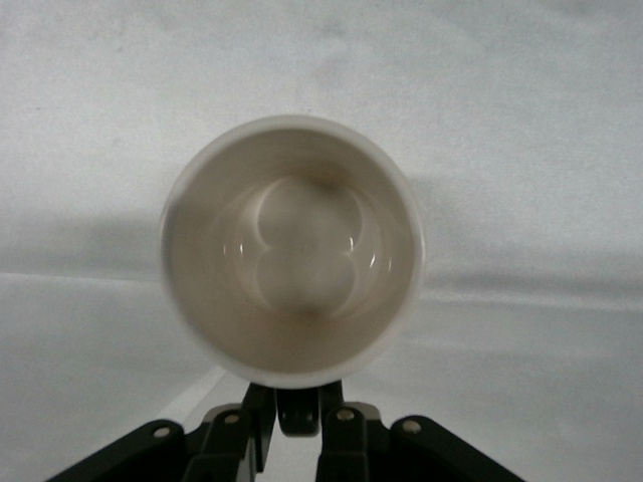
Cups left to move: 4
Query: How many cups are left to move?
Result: 4 cups
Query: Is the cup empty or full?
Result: Empty
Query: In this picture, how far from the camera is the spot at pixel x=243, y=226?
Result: 19.2 cm
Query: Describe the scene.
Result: A round, pale cup is seen from directly above, with its shiny inside visible. It is in front of a creased white cloth-like surface. Black gripper fingers reach in from the bottom of the view, right by the cup's rim.
